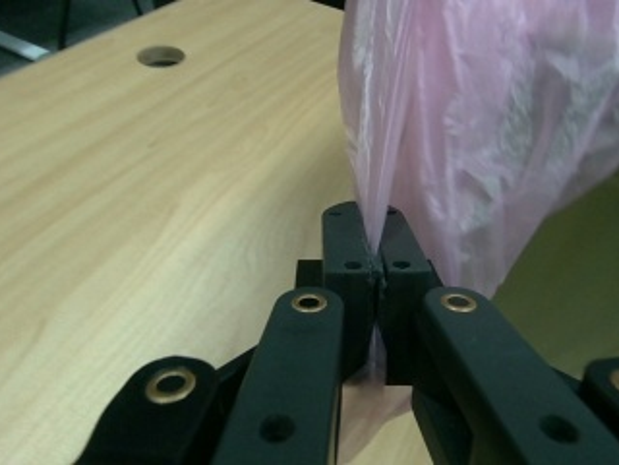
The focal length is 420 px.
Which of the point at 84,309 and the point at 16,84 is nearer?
the point at 84,309

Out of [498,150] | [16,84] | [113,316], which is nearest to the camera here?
[498,150]

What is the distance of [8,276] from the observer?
0.852 feet

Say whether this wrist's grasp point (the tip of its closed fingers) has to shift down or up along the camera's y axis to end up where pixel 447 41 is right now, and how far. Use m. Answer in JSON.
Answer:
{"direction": "up", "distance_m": 0.059}

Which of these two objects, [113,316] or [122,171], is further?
[122,171]

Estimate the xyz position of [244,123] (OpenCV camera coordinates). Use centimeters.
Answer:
(-5.9, -10.0, 38.5)

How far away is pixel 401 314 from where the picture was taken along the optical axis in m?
0.085

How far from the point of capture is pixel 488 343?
6.2cm

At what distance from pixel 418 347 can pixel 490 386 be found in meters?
0.026

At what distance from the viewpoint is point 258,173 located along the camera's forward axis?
1.118 ft

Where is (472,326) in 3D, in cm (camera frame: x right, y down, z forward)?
(2.6, 1.5, 6.7)

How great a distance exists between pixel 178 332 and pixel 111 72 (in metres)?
0.307

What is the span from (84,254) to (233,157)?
13.5 centimetres

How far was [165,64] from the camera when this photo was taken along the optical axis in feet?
1.453

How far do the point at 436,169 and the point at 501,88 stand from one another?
0.030m

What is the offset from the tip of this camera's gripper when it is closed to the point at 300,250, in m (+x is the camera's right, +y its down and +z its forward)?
(-0.020, 0.006, 0.180)

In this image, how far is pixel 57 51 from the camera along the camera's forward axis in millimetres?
1640

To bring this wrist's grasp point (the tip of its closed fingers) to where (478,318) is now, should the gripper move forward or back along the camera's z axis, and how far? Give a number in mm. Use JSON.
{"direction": "back", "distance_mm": 43}

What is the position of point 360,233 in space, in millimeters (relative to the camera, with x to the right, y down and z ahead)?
(12, 0, 99)

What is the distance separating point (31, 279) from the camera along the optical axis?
25.9cm

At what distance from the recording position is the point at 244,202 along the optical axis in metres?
0.317

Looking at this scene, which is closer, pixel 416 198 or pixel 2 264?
pixel 416 198

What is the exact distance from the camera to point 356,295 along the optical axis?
0.275ft

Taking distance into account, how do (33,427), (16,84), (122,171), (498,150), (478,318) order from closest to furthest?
(478,318) < (498,150) < (33,427) < (122,171) < (16,84)

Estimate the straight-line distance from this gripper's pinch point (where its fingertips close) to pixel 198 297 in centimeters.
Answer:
17.3

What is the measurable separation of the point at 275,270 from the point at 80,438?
0.450 feet
